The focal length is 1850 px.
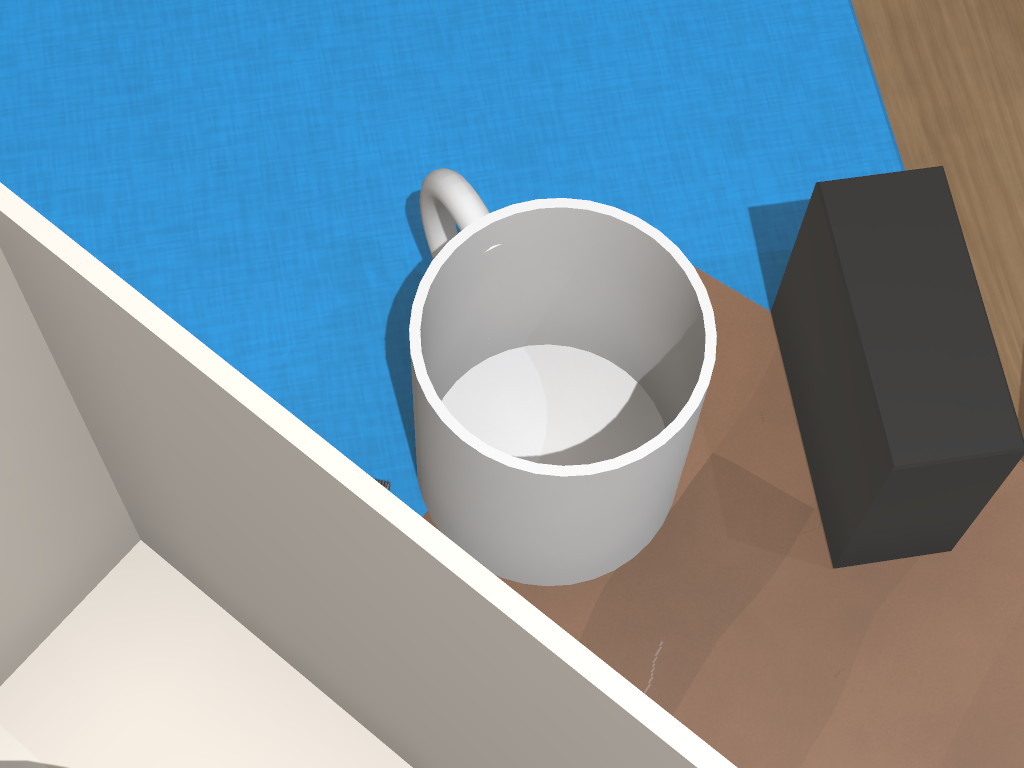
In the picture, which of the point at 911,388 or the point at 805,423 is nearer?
the point at 911,388

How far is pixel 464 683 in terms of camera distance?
40.9 cm

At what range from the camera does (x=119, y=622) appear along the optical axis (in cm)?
56.0

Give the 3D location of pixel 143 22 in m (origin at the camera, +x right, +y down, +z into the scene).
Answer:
(-0.129, -0.127, 0.651)

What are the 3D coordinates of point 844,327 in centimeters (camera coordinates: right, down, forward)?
(9.4, -1.6, 52.5)

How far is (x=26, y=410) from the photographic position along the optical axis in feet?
1.488

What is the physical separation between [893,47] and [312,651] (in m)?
1.362

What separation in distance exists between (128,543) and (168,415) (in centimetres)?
16.7

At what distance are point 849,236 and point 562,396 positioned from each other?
0.373 feet

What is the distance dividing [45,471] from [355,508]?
157mm

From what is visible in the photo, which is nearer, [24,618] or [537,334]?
[24,618]

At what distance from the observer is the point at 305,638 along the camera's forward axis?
19.83 inches

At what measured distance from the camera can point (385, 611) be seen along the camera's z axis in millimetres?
408

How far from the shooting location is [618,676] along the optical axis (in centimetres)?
33.6

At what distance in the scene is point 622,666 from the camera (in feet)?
1.844

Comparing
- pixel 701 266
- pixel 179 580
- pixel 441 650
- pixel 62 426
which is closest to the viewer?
pixel 441 650

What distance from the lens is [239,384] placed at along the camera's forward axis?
0.357 metres
